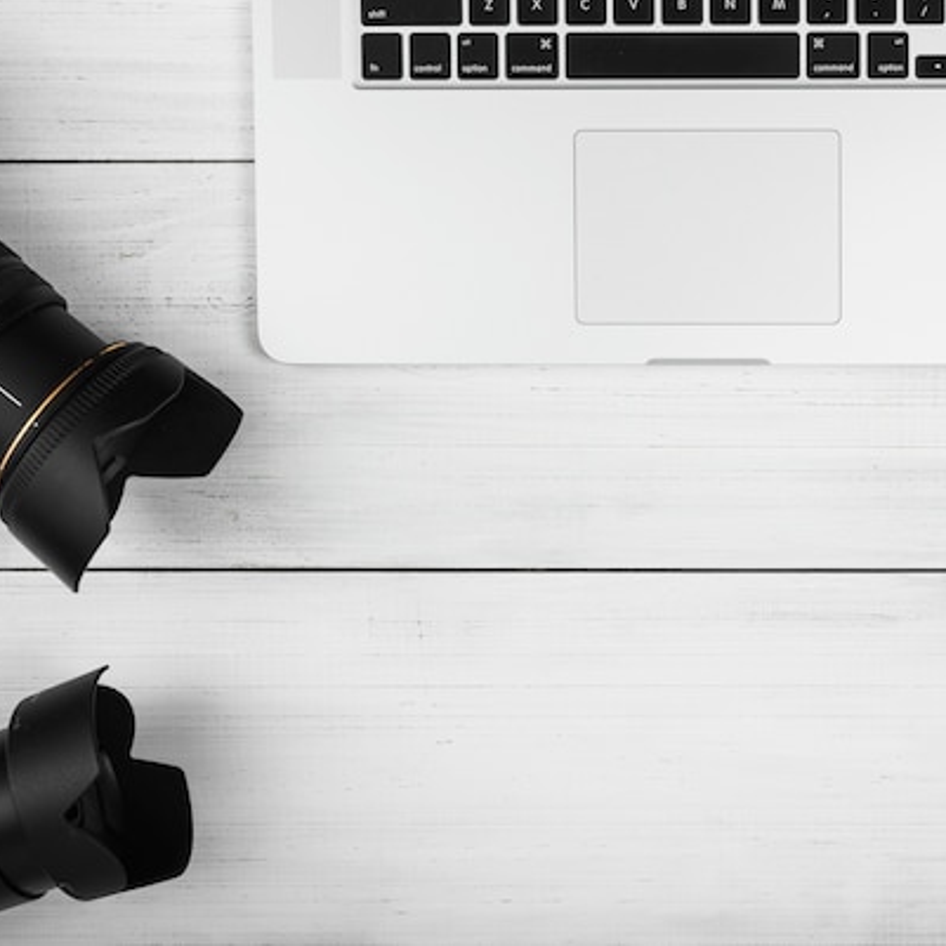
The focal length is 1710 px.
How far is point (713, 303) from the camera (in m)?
0.68
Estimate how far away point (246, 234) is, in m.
0.70
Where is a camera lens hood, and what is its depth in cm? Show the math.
Location: (109, 454)
Edges: (12, 534), (199, 376)
Size in the image = sqrt((199 - 12)^2 + (534 - 376)^2) = 245 px
True size: about 9.0 cm
Distance from the camera = focal length * true size / size in the image = 1710 * 9.0 / 245 = 62.8 cm
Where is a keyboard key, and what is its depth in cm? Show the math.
Location: (682, 55)
Edges: (567, 55), (800, 55)
Size in the image = 800 - 567 = 233 px
True size: about 9.2 cm
Distance from the camera = focal length * true size / size in the image = 1710 * 9.2 / 233 = 67.5 cm
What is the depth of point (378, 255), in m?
0.68
